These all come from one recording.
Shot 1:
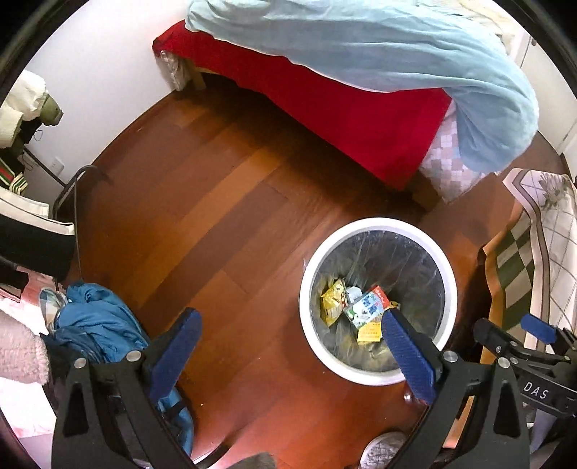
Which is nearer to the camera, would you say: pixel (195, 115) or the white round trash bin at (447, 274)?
The white round trash bin at (447, 274)
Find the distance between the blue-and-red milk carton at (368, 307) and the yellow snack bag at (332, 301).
73 millimeters
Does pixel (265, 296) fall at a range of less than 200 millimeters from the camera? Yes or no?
No
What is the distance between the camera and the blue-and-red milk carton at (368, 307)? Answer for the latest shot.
402 millimeters
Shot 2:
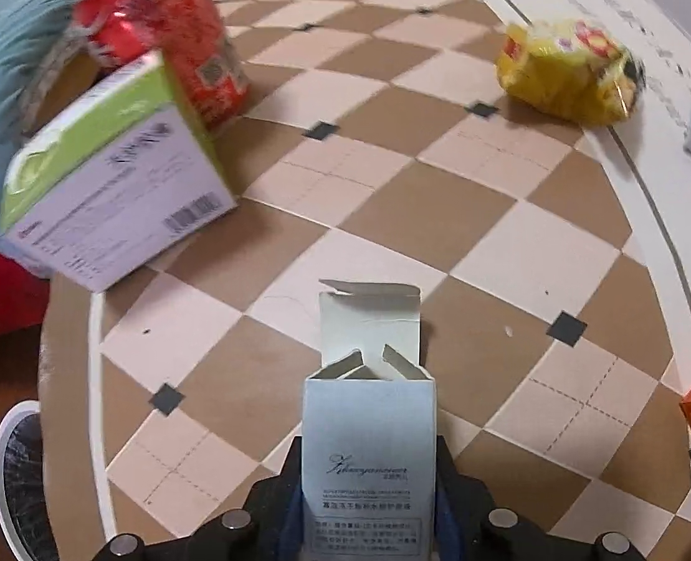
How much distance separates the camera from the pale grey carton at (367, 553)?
74 millimeters
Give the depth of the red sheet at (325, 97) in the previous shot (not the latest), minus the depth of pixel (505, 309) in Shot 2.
348 millimeters
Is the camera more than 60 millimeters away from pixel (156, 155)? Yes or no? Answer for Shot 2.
Yes
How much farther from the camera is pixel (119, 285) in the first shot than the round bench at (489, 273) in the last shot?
465 millimeters
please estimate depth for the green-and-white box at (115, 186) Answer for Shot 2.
151 millimeters
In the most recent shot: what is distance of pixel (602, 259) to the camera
147 millimeters
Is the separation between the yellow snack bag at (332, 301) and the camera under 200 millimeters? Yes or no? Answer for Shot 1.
No
